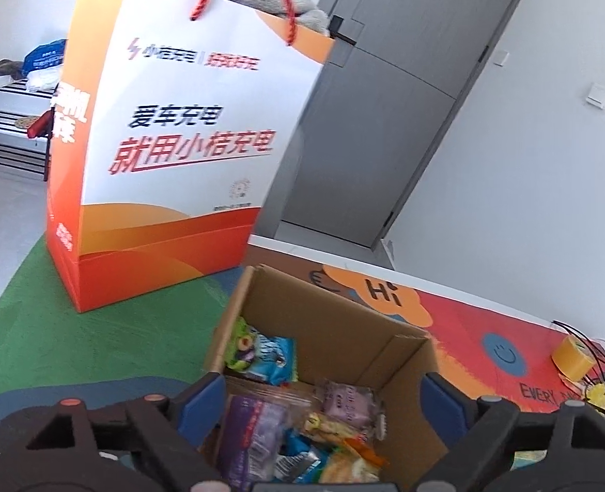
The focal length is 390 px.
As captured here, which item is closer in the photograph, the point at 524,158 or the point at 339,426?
the point at 339,426

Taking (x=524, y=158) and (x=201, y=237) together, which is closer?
(x=201, y=237)

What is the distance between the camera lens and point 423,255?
1.793 m

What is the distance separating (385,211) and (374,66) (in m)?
0.814

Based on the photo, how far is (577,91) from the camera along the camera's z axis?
106.9 cm

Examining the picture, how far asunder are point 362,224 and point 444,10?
1260 millimetres

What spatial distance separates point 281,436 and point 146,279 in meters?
0.194

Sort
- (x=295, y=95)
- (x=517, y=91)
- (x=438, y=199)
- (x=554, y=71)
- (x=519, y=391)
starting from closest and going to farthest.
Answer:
(x=295, y=95) → (x=519, y=391) → (x=554, y=71) → (x=517, y=91) → (x=438, y=199)

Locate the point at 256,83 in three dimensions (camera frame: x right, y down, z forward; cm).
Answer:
(-3.8, -12.9, 28.6)

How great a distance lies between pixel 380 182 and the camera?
2.026 metres

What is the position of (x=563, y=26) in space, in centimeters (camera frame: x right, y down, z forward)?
(107.1, -97.9, 115.3)

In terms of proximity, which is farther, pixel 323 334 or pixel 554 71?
pixel 554 71

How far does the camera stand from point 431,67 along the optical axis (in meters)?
1.688

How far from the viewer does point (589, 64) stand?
101.3 cm

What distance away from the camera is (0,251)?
1.156 meters

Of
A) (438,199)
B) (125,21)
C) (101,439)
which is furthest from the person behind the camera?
(438,199)

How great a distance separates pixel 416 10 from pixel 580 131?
0.959 meters

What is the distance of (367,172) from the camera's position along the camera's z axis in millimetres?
1990

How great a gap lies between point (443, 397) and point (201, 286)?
12.17 inches

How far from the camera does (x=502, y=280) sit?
4.106ft

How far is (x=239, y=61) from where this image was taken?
0.261 meters

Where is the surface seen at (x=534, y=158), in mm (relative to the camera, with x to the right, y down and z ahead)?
(865, -352, 1236)

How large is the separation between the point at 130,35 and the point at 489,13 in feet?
6.532
